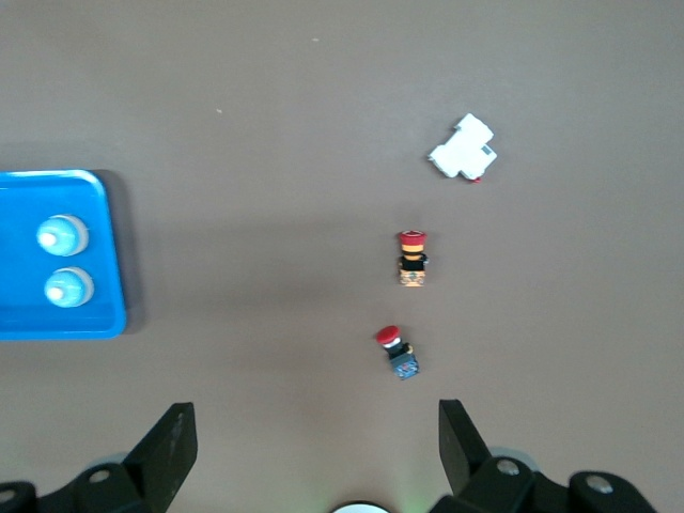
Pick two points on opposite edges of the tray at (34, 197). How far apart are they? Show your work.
Physical size ≈ 26.6 cm
Edges: (59, 170), (63, 338)
Size in pixels = √((63 − 59)² + (338 − 170)²) = 168 px
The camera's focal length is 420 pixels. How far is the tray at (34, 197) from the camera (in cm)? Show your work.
Depth = focal length × physical size / size in pixels = 420 × 26.6 / 168 = 66.5 cm
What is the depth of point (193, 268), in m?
0.645
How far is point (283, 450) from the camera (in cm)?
70.8
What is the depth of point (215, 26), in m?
0.565
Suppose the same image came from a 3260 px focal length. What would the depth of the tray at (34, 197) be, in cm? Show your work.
Depth = focal length × physical size / size in pixels = 3260 × 26.6 / 168 = 516.2 cm
